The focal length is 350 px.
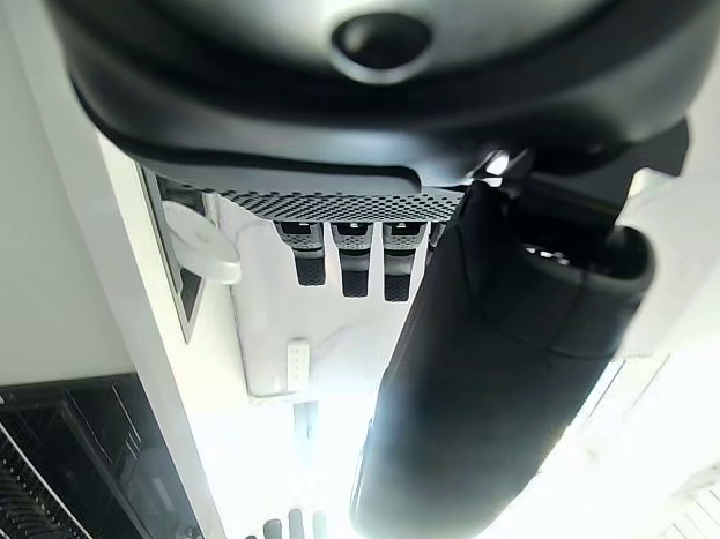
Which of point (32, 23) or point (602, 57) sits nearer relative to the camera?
point (602, 57)

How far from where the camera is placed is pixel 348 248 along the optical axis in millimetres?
173

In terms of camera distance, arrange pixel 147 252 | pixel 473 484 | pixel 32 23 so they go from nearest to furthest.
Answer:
pixel 473 484 → pixel 32 23 → pixel 147 252

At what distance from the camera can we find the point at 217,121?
5.0 centimetres

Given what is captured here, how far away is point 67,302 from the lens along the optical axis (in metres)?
0.40

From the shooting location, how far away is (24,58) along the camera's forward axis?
0.837ft

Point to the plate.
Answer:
(201, 241)

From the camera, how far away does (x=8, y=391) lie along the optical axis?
1.466 feet

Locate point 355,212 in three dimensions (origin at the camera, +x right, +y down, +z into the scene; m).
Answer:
(-0.001, -0.016, 0.104)

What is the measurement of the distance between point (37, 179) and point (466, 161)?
40.9 cm

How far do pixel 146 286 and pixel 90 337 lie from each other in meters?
0.12

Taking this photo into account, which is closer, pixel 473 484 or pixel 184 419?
pixel 473 484

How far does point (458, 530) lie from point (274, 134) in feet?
0.26

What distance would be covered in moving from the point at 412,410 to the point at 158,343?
42.6cm

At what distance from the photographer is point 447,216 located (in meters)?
0.10

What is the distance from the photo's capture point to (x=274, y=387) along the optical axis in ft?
4.08

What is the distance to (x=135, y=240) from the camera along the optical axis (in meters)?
0.36

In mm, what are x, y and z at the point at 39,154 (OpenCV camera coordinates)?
(-271, -97, 315)
